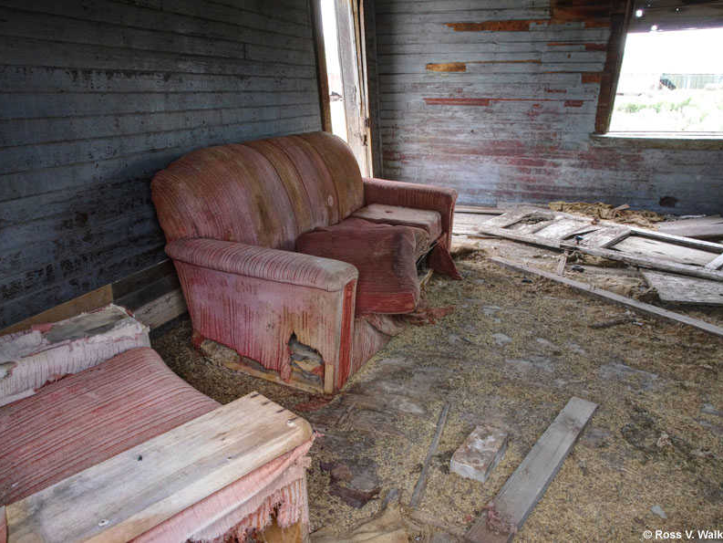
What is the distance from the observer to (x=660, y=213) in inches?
178

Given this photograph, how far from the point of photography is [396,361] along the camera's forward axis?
7.31 feet

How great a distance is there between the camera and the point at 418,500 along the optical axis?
1464 mm

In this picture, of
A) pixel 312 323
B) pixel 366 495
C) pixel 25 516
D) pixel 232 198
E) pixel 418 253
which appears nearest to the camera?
pixel 25 516

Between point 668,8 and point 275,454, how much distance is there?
197 inches

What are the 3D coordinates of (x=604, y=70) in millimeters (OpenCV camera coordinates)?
(2336, -1934, 4341)

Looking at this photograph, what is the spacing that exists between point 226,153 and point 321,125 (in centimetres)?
177

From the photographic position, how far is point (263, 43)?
3.04 m

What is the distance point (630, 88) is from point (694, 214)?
4.54 feet

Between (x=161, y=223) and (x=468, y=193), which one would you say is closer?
(x=161, y=223)

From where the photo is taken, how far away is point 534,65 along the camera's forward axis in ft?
15.0

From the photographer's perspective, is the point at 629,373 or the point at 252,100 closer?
the point at 629,373

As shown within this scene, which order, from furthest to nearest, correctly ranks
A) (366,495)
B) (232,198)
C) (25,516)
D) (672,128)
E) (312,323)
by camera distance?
(672,128) → (232,198) → (312,323) → (366,495) → (25,516)

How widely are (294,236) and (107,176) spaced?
0.96 m

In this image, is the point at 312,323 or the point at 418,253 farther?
the point at 418,253

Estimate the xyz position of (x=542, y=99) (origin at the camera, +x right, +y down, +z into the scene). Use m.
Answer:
(1.87, -1.77, 4.65)

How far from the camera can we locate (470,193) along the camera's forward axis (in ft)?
17.3

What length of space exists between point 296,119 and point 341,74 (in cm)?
168

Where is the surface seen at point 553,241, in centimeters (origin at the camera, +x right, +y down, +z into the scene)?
(158, -25, 369)

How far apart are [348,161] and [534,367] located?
1.87m

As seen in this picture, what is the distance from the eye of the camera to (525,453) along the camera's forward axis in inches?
64.9

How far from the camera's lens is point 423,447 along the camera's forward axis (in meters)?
1.68

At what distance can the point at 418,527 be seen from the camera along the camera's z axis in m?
1.37
